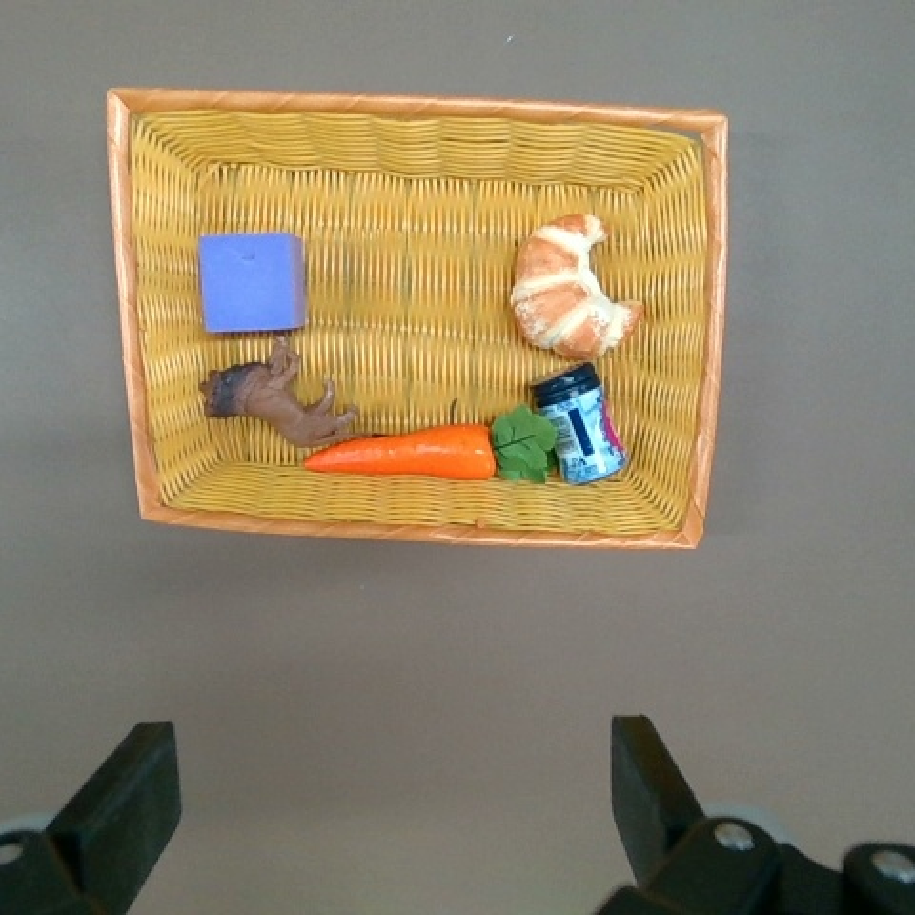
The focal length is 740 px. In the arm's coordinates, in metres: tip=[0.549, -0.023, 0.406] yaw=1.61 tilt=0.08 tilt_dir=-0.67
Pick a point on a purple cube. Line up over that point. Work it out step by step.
Purple cube: pixel (254, 275)
Going straight down, the gripper lands at: (452, 453)
Offset right in the picture ~ -0.127 m
Offset up in the picture ~ 0.124 m
Picture right, in the arm's axes = (cos(yaw), sin(yaw)) = (cos(1.61), sin(1.61)) = (-0.039, 0.999)
Picture up, in the arm's axes = (-sin(yaw), cos(yaw)) = (-0.999, -0.039)
Move = offset right * picture right + offset up * picture up = -0.127 * (-0.039, 0.999) + 0.124 * (-0.999, -0.039) = (-0.119, -0.132) m
Target = tip + move = (0.549, -0.023) + (-0.119, -0.132) = (0.430, -0.155) m
Distance to move = sqrt((-0.119)**2 + (-0.132)**2) = 0.178 m
Already lined up (within 0.02 m)? 0.178 >= 0.02, so no
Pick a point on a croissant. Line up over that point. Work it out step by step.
Croissant: pixel (567, 315)
Going straight down, the gripper lands at: (452, 453)
Offset right in the picture ~ 0.079 m
Offset up in the picture ~ 0.095 m
Picture right, in the arm's axes = (cos(yaw), sin(yaw)) = (cos(1.61), sin(1.61)) = (-0.039, 0.999)
Picture up, in the arm's axes = (-sin(yaw), cos(yaw)) = (-0.999, -0.039)
Move = offset right * picture right + offset up * picture up = 0.079 * (-0.039, 0.999) + 0.095 * (-0.999, -0.039) = (-0.098, 0.075) m
Target = tip + move = (0.549, -0.023) + (-0.098, 0.075) = (0.451, 0.052) m
Distance to move = sqrt((-0.098)**2 + 0.075**2) = 0.123 m
Already lined up (within 0.02 m)? 0.123 >= 0.02, so no
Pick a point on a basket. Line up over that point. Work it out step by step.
Basket: pixel (410, 199)
Going straight down, the gripper lands at: (452, 453)
Offset right in the picture ~ -0.029 m
Offset up in the picture ~ 0.180 m
Picture right, in the arm's axes = (cos(yaw), sin(yaw)) = (cos(1.61), sin(1.61)) = (-0.039, 0.999)
Picture up, in the arm's axes = (-sin(yaw), cos(yaw)) = (-0.999, -0.039)
Move = offset right * picture right + offset up * picture up = -0.029 * (-0.039, 0.999) + 0.180 * (-0.999, -0.039) = (-0.179, -0.036) m
Target = tip + move = (0.549, -0.023) + (-0.179, -0.036) = (0.370, -0.059) m
Distance to move = sqrt((-0.179)**2 + (-0.036)**2) = 0.183 m
Already lined up (within 0.02 m)? 0.183 >= 0.02, so no
